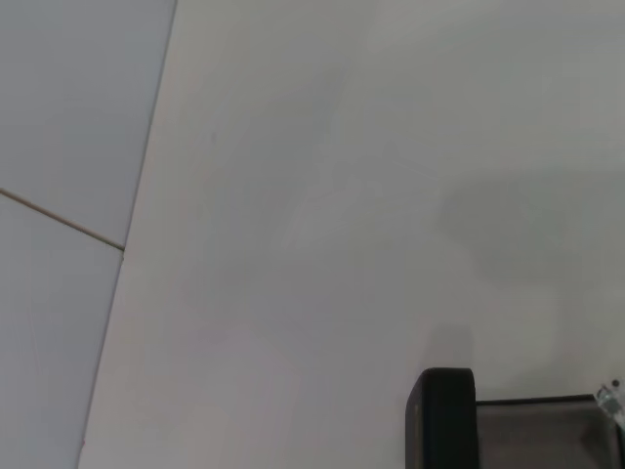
Distance from camera to point 614,137: does it exceed 40 cm?
a: Yes b: No
b
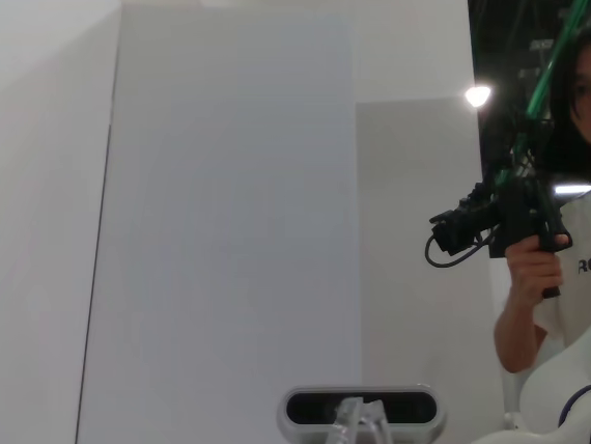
Distance from camera to point 287,206: does it exceed 130 cm?
a: Yes b: No
b
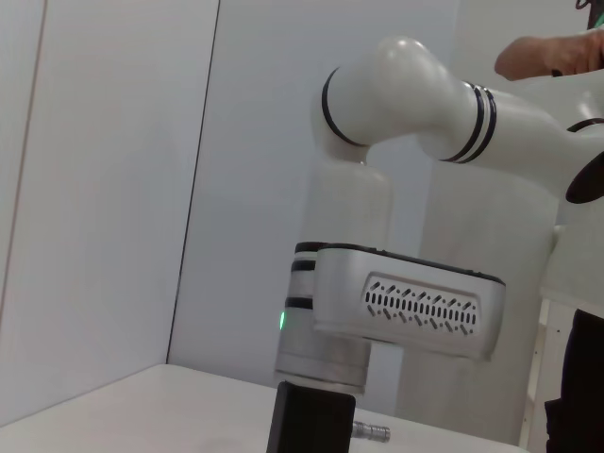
Distance from camera to point 72,420: does it exceed 100 cm?
a: No b: Yes
a
